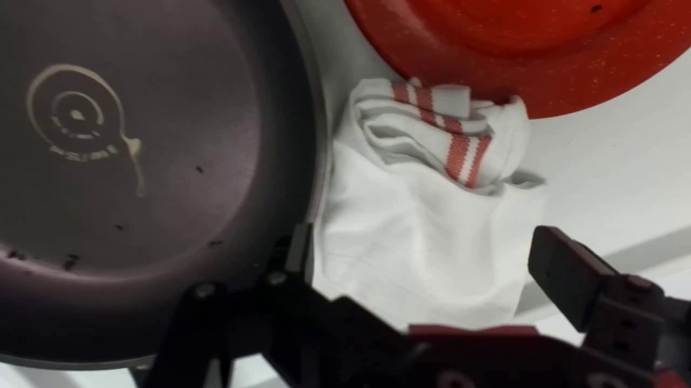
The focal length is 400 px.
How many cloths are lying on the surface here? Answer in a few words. Just one cloth.
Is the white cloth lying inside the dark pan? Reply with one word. No
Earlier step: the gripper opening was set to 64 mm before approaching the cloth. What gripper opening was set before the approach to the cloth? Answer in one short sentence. The gripper opening was set to 64 mm.
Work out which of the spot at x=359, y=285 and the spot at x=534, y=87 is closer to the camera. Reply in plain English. Looking at the spot at x=359, y=285 and the spot at x=534, y=87, what sits nearer the lens is the spot at x=534, y=87.
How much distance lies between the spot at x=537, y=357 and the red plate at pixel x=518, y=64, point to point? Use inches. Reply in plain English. A straight line from the spot at x=537, y=357 to the red plate at pixel x=518, y=64 would be 8.5 in long.
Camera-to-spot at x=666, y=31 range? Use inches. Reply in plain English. The distance between the lens and the spot at x=666, y=31 is 9.7 in.
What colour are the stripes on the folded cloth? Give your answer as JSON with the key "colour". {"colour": "red"}
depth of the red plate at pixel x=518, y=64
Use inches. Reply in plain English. The estimated depth of the red plate at pixel x=518, y=64 from the camera is 10.0 in.
